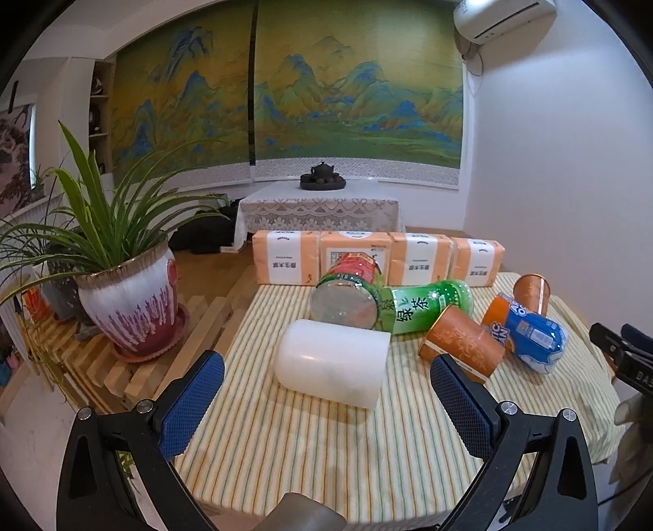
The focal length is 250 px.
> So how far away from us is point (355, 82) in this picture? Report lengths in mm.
Around 1281 millimetres.
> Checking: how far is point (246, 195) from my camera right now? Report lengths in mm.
1678 millimetres.
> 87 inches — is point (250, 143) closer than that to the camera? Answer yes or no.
Yes
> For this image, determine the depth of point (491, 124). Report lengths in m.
Maybe 1.127 metres.
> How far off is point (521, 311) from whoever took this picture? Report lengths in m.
About 0.251 metres.
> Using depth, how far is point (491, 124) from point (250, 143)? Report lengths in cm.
approx 162.6 centimetres
